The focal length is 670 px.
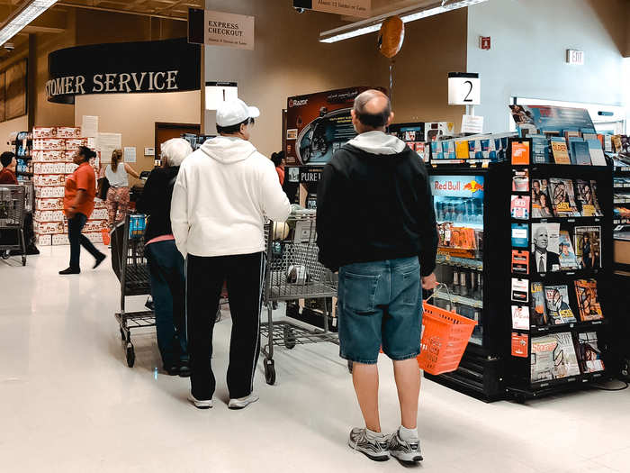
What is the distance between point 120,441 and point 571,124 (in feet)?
11.2

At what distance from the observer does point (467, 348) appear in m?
4.24

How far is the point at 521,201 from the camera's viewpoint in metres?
4.01

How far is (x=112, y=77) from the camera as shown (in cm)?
1334

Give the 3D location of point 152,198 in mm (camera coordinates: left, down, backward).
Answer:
(1082, -252, -4465)

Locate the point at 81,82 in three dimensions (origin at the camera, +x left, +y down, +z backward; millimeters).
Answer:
(4739, -3123, -13602)

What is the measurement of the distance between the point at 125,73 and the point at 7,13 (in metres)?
5.10

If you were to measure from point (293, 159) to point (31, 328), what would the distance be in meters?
3.26

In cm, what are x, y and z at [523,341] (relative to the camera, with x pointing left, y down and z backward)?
(-125, 63, -404)

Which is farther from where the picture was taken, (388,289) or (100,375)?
(100,375)

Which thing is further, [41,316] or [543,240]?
[41,316]

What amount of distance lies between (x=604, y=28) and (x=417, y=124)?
3.82 metres

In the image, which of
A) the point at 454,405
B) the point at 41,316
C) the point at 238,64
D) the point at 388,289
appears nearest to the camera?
the point at 388,289

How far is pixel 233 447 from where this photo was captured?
338cm

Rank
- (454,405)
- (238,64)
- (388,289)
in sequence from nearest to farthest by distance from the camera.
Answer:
(388,289) < (454,405) < (238,64)

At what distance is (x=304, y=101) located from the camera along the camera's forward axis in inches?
291

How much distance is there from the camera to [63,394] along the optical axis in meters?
4.18

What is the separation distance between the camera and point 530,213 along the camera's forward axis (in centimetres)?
400

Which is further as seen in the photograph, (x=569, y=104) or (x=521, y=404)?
(x=569, y=104)

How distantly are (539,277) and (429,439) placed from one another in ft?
4.10

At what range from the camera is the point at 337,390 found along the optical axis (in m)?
4.31

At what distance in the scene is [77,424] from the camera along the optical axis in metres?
3.66

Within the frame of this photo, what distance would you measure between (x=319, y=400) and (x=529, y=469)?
4.54ft
